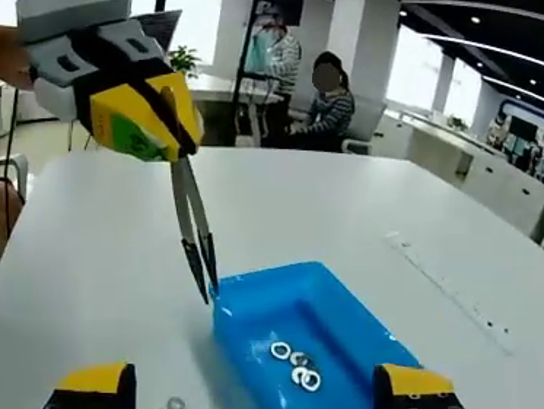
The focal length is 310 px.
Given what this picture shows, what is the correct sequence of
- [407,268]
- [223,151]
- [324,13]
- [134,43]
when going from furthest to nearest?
1. [324,13]
2. [223,151]
3. [407,268]
4. [134,43]

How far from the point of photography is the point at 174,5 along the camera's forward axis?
11.351ft

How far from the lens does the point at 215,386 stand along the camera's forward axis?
0.212 metres

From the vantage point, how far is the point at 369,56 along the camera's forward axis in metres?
3.905

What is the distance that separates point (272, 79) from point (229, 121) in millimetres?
572

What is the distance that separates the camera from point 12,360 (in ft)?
0.549

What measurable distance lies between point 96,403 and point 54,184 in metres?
0.532

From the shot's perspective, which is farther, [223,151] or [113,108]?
[223,151]

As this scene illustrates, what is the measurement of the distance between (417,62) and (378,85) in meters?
1.344

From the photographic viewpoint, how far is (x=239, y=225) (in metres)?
0.447

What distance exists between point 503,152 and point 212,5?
5.047 m

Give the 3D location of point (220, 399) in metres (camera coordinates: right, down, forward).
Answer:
(-0.038, 0.150, 0.201)

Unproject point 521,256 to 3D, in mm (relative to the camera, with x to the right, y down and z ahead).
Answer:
(615, 110, 565)

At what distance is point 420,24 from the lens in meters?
4.296

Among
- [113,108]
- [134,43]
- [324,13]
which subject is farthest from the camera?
[324,13]

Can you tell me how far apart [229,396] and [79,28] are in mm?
285

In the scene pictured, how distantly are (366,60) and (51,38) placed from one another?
14.793ft

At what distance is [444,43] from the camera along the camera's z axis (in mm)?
4614

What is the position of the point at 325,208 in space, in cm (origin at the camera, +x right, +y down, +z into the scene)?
(9.9, 0.6, 56.2)

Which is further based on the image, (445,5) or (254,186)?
(445,5)

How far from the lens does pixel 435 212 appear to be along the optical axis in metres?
0.675

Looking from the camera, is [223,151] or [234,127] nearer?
[223,151]

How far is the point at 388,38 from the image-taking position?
3874mm
